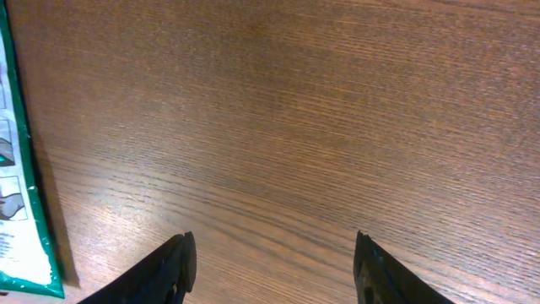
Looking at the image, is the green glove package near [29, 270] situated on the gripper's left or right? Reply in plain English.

Aligning the TCP with the green glove package near [29, 270] requires a shift to the left.

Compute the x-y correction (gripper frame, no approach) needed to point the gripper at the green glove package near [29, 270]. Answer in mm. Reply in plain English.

Aligning the claw with the green glove package near [29, 270] in the tool frame takes 219 mm left and 132 mm down.

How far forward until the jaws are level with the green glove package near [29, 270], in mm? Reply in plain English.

The forward offset of the green glove package near [29, 270] from the gripper's fingertips along the approach axis is 108 mm.

